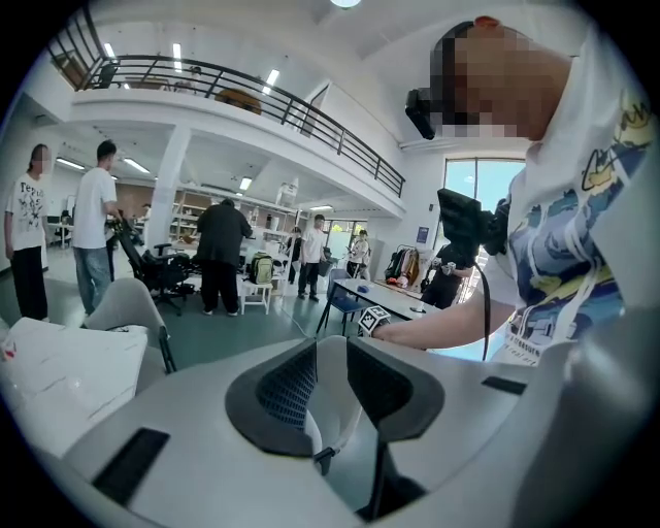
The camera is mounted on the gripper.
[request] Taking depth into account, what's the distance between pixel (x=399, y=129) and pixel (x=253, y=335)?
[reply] 6.1 m
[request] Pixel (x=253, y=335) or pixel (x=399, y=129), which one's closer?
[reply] pixel (x=253, y=335)
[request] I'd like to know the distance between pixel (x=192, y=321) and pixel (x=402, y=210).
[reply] 5.4 m
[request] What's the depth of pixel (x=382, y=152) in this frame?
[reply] 3.7 m
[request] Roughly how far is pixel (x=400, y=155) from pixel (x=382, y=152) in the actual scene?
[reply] 1.1 m
